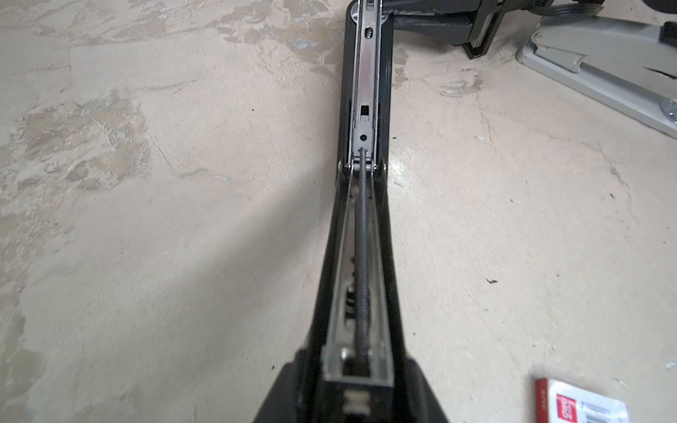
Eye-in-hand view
the red label at <567, 410> camera distance:
15.9 cm
the point at <103, 252> camera distance:
18.8 cm
the point at <534, 173> camera distance:
23.1 cm
the point at <629, 394> camera distance:
17.3 cm
the point at <33, 59> camera distance:
24.9 cm
